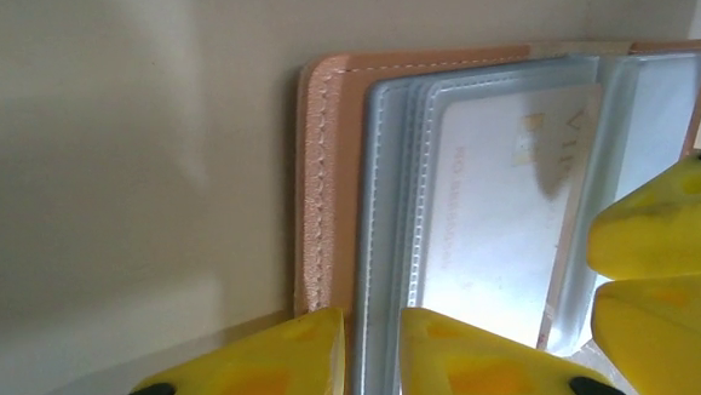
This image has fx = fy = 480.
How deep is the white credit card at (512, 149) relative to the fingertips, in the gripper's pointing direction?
2.5 centimeters
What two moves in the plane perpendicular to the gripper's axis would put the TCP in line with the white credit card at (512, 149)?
Right 3.1 centimeters, up 2.8 centimeters
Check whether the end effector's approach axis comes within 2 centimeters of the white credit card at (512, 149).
Nope
